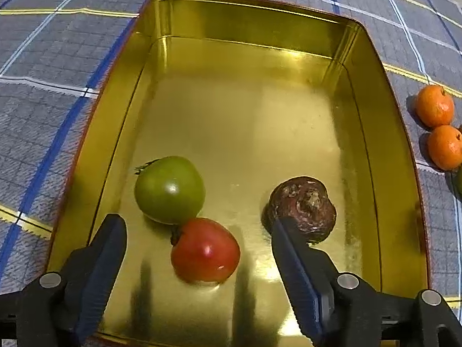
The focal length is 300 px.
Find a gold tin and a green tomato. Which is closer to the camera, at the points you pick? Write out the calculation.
Gold tin: pixel (117, 83), depth ~ 18.0 cm
Green tomato: pixel (169, 188), depth ~ 14.6 cm
Depths: 14.6 < 18.0
Closer: green tomato
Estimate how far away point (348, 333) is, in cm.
5.4
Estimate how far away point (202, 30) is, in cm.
24.9
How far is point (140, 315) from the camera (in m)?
0.138
